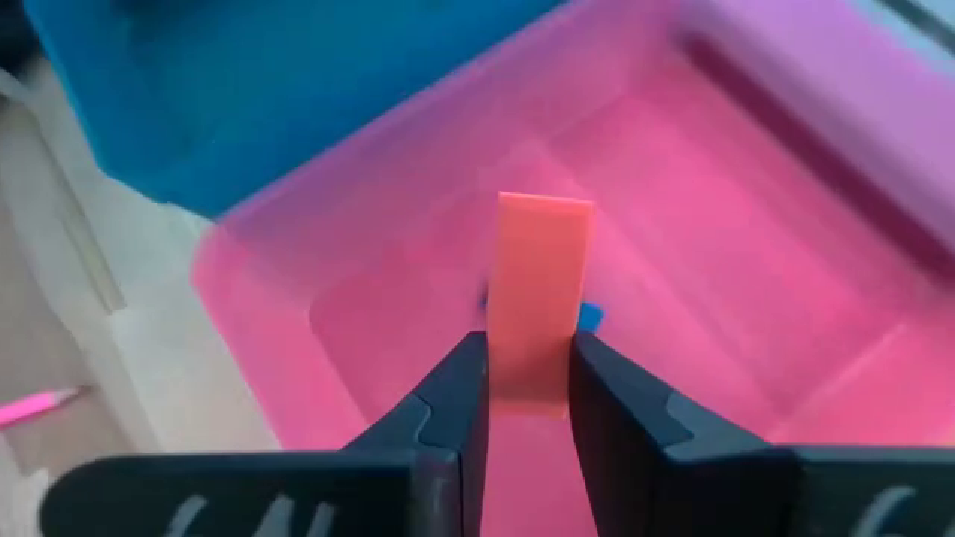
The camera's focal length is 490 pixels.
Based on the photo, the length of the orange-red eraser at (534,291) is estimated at 43 mm.
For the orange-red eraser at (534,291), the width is 18 mm.
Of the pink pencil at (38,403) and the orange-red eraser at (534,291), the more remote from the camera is the pink pencil.
